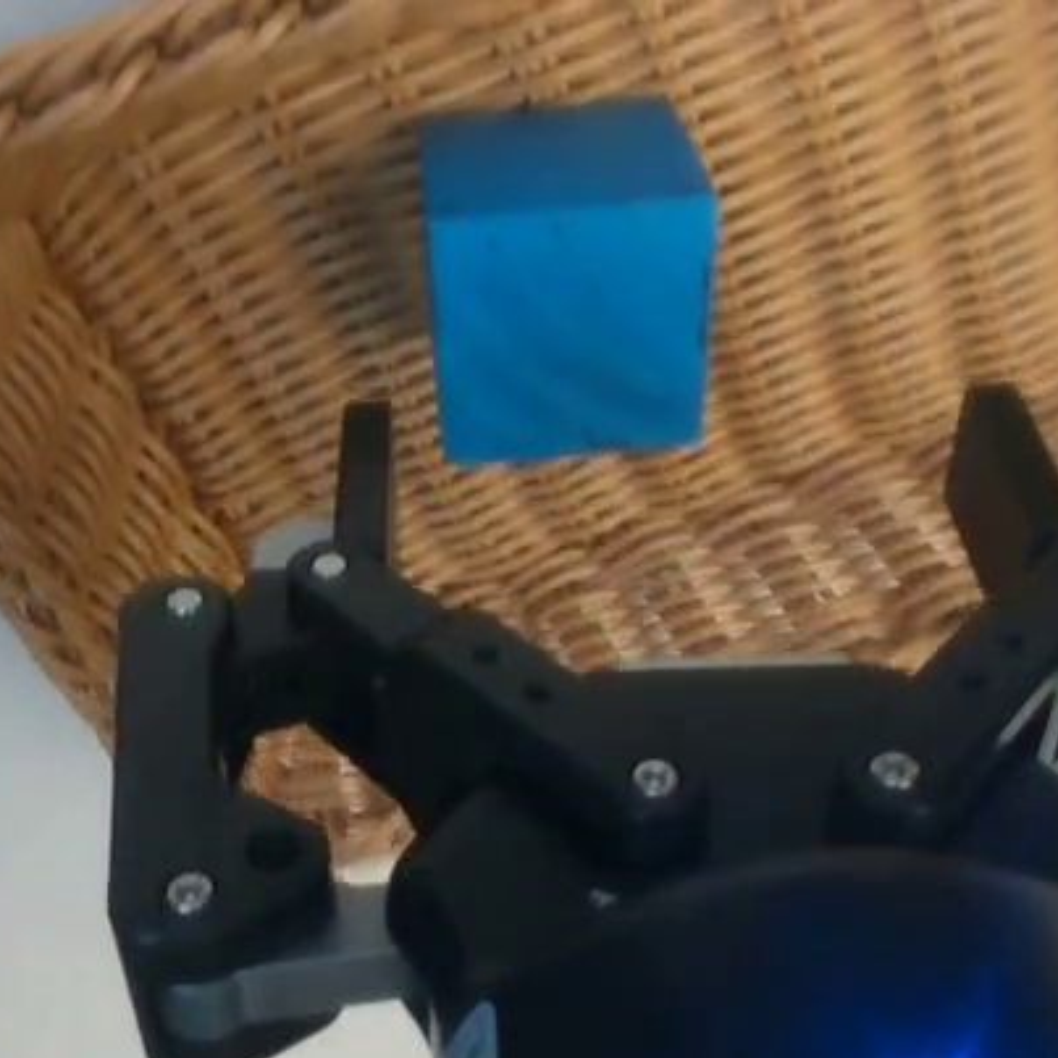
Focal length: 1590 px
[request] For this image, determine the depth of the cube. I need it in inches.
[reply] 11 inches
[request] How wide do my fingers need to spread to hold the cube? I need it in inches.
[reply] 2 inches
